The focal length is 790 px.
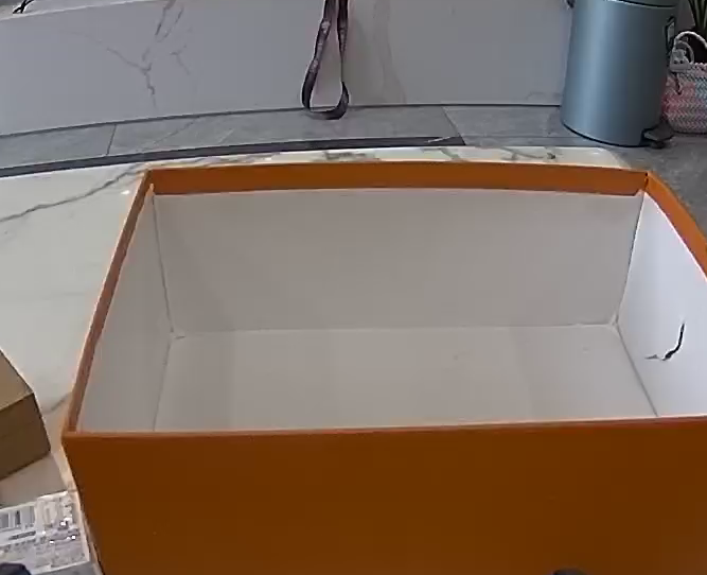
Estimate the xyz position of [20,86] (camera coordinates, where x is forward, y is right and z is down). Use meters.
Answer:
(1.756, -0.785, -0.501)

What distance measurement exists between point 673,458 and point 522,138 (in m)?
1.596

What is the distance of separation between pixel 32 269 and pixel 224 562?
0.353 m

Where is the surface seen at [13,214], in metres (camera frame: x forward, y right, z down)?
(0.641, -0.291, -0.068)

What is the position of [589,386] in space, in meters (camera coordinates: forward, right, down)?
(0.460, 0.142, 0.057)

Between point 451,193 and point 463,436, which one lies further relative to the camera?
point 451,193

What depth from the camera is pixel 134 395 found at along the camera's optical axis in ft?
1.221

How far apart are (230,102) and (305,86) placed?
18.4cm

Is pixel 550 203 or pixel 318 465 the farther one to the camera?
pixel 550 203

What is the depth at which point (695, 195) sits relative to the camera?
1602mm

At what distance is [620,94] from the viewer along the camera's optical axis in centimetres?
173.6

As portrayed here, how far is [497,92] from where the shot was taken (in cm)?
193.4

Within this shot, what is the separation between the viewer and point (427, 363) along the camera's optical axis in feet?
1.559

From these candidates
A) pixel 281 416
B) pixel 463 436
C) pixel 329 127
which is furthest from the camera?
pixel 329 127

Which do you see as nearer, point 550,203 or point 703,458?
point 703,458

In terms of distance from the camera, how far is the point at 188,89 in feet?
6.036

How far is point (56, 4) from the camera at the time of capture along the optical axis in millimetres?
1701

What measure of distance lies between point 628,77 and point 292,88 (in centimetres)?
78.9

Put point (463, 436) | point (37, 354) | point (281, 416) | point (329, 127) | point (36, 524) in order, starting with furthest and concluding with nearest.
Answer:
point (329, 127) → point (37, 354) → point (281, 416) → point (36, 524) → point (463, 436)

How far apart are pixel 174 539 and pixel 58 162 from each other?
1.566 m

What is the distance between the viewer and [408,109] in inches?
75.09

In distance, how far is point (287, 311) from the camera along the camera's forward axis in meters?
0.490

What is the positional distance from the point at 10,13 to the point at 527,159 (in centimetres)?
145.2
